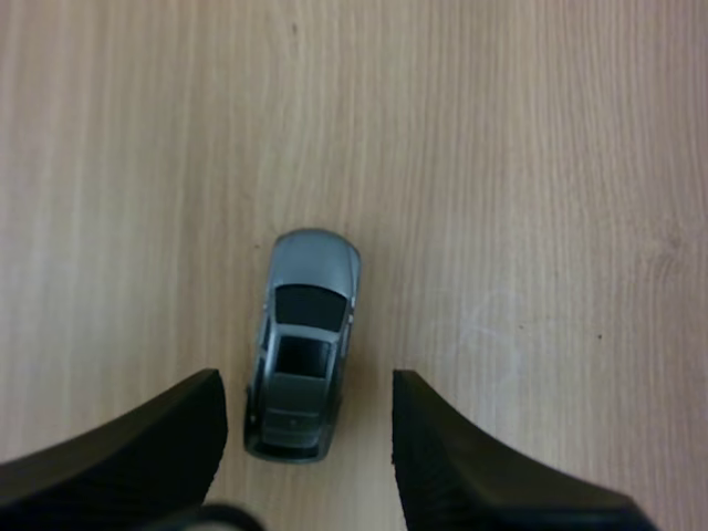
Please report the distance between the lens and point x=570, y=197. Answer in centimeters. Spell it out. fifteen centimetres
Check which of the small grey car @ x=303, y=342 and point x=487, y=28 is farther from the camera. point x=487, y=28
depth of point x=595, y=204
Answer in centimeters. Spell it out. fifteen centimetres
Estimate depth: point x=408, y=218. Answer in centimeters. Spell it out. fourteen centimetres
How far off is point x=306, y=274 from whoever took this picture in centimeters? Spell it out. twelve centimetres
Checking: how far is point x=110, y=47 from my camera right now in centimeters? Spell it out. thirteen centimetres
